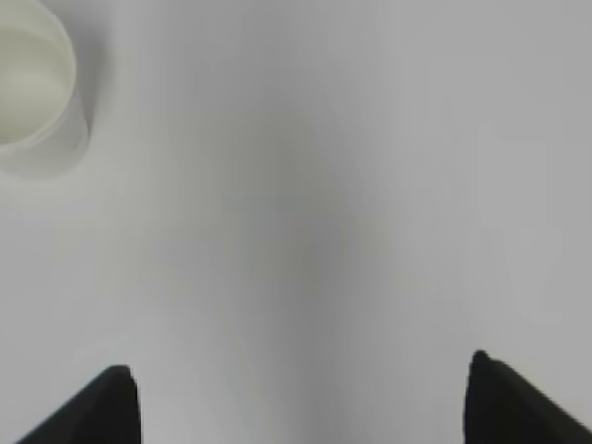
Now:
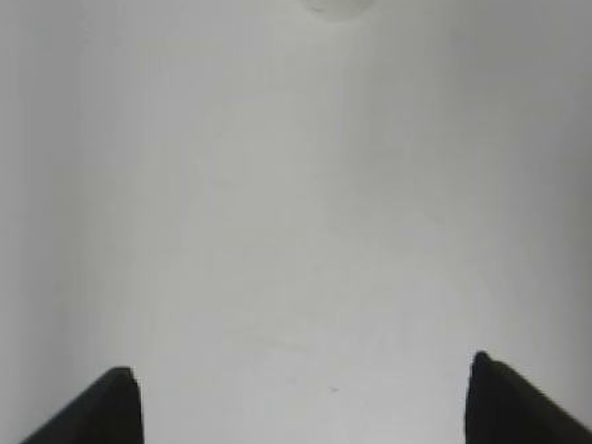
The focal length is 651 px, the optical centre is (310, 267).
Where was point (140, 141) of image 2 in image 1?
out of view
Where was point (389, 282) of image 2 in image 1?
out of view
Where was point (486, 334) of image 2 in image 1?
out of view
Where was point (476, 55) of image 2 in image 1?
[189, 231]
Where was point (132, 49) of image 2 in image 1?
out of view
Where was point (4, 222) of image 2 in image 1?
out of view
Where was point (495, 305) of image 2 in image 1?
out of view
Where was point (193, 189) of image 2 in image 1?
out of view
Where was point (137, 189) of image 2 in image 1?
out of view
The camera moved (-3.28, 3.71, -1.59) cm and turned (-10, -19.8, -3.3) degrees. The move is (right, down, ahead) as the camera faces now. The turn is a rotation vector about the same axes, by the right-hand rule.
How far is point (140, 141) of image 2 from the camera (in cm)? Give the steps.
In image 1: out of view, so can't triangulate
Estimated depth ≈ 41.1 cm
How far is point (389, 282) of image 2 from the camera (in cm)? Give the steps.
In image 1: out of view, so can't triangulate
Estimated depth ≈ 38.5 cm
